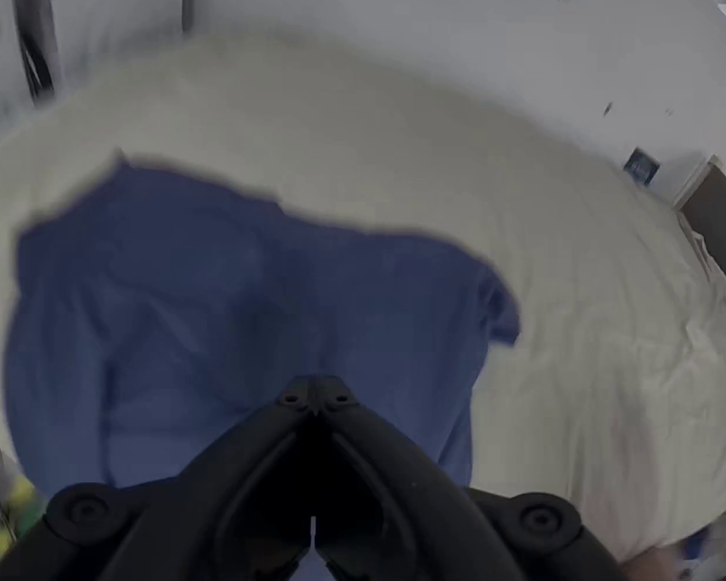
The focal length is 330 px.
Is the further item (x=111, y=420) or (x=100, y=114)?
(x=100, y=114)

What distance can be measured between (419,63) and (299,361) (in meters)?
1.048

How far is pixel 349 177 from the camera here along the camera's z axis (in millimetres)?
414

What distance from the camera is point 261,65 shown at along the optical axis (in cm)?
54.0

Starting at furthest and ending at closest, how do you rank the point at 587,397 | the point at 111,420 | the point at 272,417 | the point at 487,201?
the point at 487,201, the point at 587,397, the point at 111,420, the point at 272,417

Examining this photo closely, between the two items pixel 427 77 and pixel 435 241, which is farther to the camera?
pixel 427 77

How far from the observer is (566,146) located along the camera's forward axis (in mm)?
860

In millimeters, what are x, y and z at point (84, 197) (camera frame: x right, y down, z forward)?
(-301, -91, 262)

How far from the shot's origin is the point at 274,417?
0.086m

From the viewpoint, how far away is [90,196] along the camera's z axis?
10.42 inches

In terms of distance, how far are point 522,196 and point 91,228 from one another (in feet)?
2.105

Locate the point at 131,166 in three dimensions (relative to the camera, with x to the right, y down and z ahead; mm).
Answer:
(-268, -138, 299)

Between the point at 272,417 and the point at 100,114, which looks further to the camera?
the point at 100,114

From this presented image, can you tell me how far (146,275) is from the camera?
0.814 feet

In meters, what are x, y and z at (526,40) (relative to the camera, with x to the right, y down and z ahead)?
(0.563, -0.767, 0.780)

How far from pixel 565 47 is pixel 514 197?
2.548ft

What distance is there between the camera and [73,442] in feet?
0.546

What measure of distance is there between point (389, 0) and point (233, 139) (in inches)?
32.21

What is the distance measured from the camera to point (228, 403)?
0.753 feet

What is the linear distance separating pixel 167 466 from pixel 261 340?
126 mm

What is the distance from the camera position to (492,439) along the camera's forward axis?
292 millimetres

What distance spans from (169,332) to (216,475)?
21.4cm

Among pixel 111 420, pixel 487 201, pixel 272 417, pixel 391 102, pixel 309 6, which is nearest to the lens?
pixel 272 417
